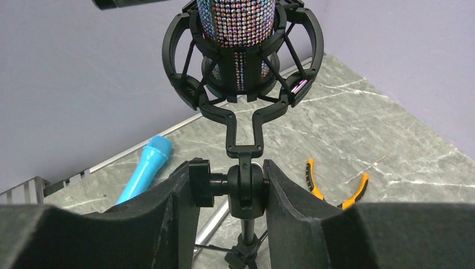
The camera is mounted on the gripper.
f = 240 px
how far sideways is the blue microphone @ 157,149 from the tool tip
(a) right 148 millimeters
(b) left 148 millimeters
b

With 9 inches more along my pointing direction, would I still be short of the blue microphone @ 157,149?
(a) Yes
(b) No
b

